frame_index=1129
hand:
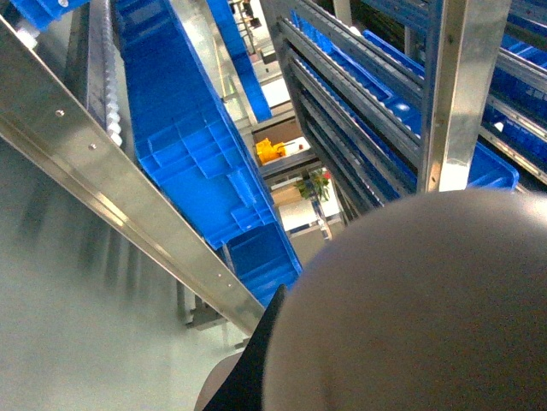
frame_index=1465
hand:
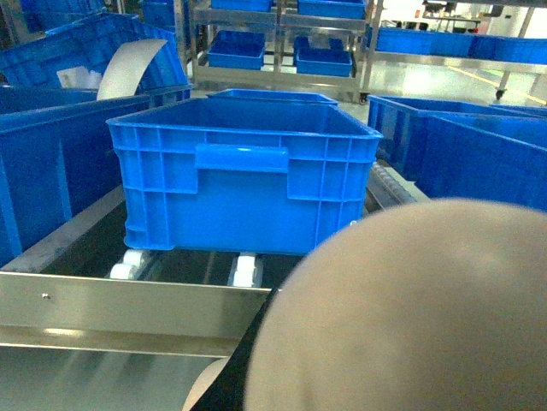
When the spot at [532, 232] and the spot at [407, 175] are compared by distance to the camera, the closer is the spot at [532, 232].
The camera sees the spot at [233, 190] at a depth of 416 mm.
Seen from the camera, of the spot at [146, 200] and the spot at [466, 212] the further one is the spot at [146, 200].
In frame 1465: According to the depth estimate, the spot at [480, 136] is 539 mm from the camera.
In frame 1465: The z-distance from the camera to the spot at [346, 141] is 385 mm.
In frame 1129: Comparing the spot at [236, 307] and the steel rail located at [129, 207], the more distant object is the spot at [236, 307].
